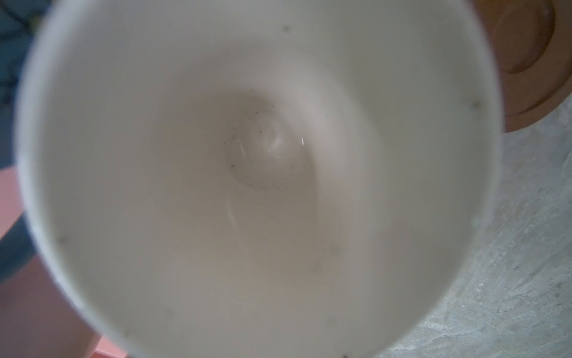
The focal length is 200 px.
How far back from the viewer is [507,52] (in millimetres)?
125

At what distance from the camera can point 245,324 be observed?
71 millimetres

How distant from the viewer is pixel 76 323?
10.3 centimetres

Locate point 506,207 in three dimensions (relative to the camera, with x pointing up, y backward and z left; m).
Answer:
(-0.011, -0.170, -0.195)

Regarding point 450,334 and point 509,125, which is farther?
point 450,334

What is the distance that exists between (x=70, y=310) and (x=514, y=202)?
0.316m

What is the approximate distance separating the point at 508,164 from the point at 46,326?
30.5 cm

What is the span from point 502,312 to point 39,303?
0.374 metres

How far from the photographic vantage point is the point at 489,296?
0.660 ft

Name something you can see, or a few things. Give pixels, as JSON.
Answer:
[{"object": "glossy blue mug", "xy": [263, 186]}]

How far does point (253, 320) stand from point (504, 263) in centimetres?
25.2

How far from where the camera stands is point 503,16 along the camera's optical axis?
0.119m

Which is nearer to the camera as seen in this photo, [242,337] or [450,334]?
[242,337]

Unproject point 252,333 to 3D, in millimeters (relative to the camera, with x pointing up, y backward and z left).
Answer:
(-46, -70, 8)

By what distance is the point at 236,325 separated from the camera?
7.0cm

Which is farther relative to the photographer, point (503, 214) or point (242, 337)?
point (503, 214)

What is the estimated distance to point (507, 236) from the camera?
0.590ft

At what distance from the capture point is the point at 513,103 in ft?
0.441
